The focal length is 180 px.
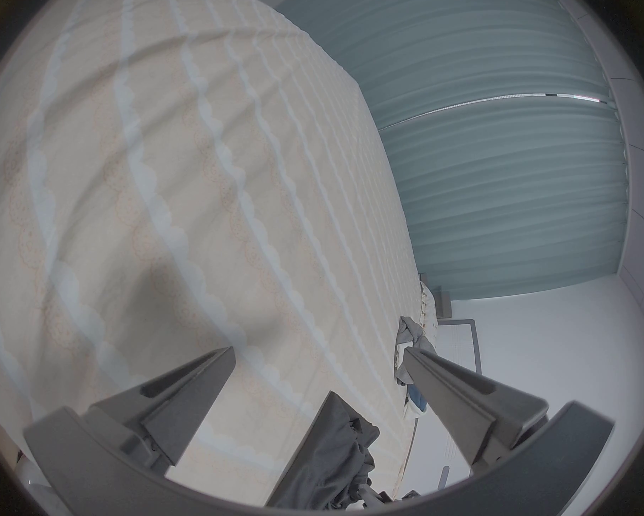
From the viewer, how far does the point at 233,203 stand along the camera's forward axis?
14.8 cm

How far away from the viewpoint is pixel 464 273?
1431 millimetres

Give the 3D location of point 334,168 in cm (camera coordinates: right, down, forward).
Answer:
(2.4, -16.7, 32.6)

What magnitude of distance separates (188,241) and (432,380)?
0.163m

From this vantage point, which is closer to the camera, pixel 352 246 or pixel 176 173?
pixel 176 173

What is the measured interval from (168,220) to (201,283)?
50mm

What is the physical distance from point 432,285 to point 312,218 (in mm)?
1816

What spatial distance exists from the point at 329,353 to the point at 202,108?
12.44 inches

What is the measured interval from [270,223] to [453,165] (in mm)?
1466

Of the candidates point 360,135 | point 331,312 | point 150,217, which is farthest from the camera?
point 360,135

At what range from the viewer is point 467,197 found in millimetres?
1129

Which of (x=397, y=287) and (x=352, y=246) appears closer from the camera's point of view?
(x=352, y=246)

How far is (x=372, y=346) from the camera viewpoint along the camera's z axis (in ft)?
1.210

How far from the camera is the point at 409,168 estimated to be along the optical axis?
1.214 m

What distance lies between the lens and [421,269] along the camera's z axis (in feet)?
5.279

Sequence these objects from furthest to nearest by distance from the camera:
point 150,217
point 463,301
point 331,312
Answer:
1. point 463,301
2. point 331,312
3. point 150,217

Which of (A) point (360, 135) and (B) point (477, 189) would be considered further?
(B) point (477, 189)

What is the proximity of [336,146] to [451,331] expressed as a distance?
1.678 m

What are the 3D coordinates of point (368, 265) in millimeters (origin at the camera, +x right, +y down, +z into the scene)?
(102, 17, 399)

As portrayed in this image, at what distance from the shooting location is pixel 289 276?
0.197 metres

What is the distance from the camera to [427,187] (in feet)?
4.044

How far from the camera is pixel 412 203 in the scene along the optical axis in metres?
1.346

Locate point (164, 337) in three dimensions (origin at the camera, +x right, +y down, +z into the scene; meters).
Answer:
(-0.100, 0.050, 0.088)
